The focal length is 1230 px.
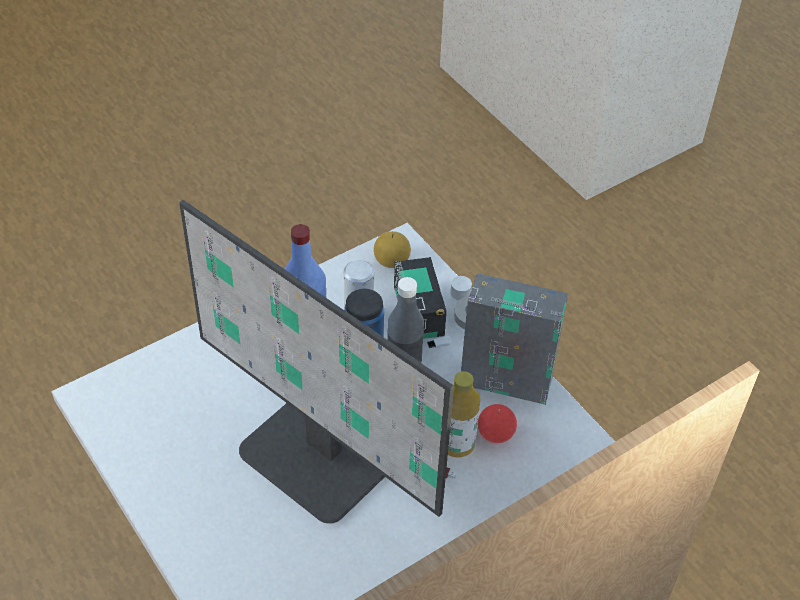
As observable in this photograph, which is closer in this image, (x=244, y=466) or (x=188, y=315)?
(x=244, y=466)

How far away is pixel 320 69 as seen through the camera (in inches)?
162.05

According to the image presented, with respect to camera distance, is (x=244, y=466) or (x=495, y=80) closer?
(x=244, y=466)

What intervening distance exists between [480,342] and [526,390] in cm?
13.2

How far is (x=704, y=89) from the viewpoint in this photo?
3.711 m

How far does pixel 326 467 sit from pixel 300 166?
1933mm

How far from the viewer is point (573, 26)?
3417 mm

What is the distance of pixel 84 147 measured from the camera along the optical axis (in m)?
3.838

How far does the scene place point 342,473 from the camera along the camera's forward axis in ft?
6.561

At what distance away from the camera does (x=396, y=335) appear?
203.4 centimetres

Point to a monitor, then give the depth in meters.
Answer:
(318, 381), 1.852 meters

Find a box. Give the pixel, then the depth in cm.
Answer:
[425,293], 217.8 cm

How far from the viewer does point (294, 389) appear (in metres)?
1.925

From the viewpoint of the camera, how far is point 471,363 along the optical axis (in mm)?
2083

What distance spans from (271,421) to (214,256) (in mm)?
353

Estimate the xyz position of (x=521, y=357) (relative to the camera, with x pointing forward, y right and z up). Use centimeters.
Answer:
(203.5, 20.0, -9.5)

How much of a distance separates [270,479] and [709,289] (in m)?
1.896

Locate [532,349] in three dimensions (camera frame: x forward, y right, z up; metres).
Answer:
(2.013, 0.216, -0.081)

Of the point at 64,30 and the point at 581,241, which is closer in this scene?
the point at 581,241
